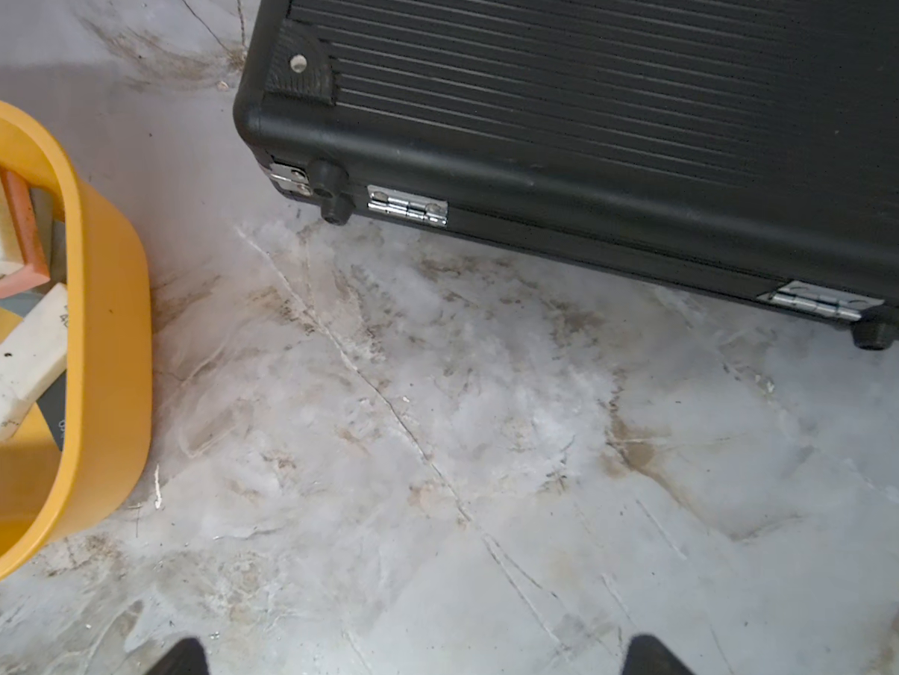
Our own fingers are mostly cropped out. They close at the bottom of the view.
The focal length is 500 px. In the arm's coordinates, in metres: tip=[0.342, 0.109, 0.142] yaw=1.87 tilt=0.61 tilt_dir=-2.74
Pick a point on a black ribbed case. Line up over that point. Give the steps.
Black ribbed case: at (680, 50)
Going straight down, the gripper lands at: (442, 545)
Offset right in the image: about 0.083 m
Offset up in the image: about 0.165 m
Image right, in the arm's axes = (cos(yaw), sin(yaw)) = (cos(1.87), sin(1.87)) = (-0.295, 0.956)
Image up, in the arm's axes = (-sin(yaw), cos(yaw)) = (-0.956, -0.295)
Move = offset right * image right + offset up * image up = 0.083 * (-0.295, 0.956) + 0.165 * (-0.956, -0.295) = (-0.182, 0.031) m
Target = tip + move = (0.342, 0.109) + (-0.182, 0.031) = (0.160, 0.140) m
Length of the move = sqrt((-0.182)^2 + 0.031^2) = 0.185 m
Lined up before the move (within 0.02 m)? 0.185 >= 0.02, so no
